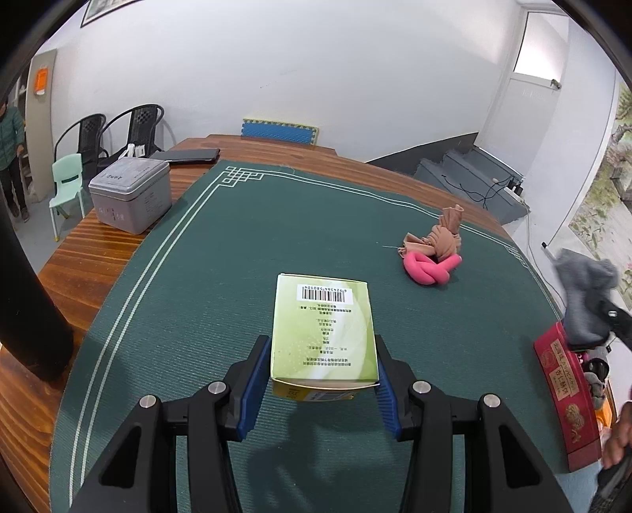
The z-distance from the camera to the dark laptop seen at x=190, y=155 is 39.8 cm.
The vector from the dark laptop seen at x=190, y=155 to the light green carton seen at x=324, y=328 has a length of 48.3 cm.
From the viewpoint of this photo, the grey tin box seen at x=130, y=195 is 19.6 cm away.
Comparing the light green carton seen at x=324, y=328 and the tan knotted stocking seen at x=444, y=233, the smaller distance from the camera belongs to the light green carton.
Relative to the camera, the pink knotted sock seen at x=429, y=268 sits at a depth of 27.4 cm.
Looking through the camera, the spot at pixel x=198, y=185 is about 32.6 cm away.
